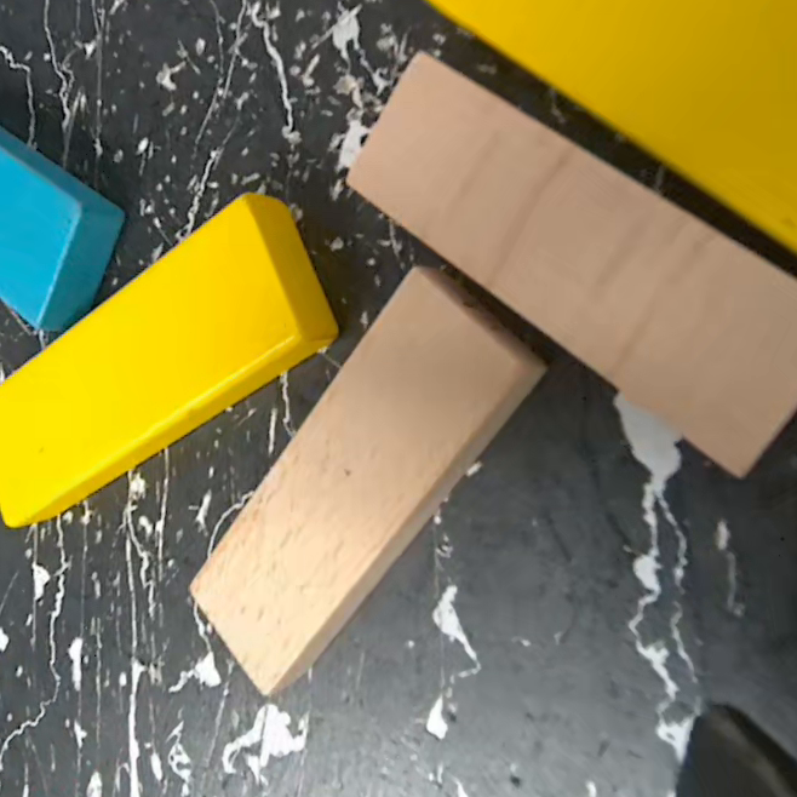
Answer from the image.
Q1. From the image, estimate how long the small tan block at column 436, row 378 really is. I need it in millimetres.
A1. 76 mm

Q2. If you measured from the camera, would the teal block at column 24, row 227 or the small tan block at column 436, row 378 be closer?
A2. The small tan block

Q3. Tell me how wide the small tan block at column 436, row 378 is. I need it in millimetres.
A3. 26 mm

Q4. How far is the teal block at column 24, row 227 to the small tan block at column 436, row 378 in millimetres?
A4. 106 mm

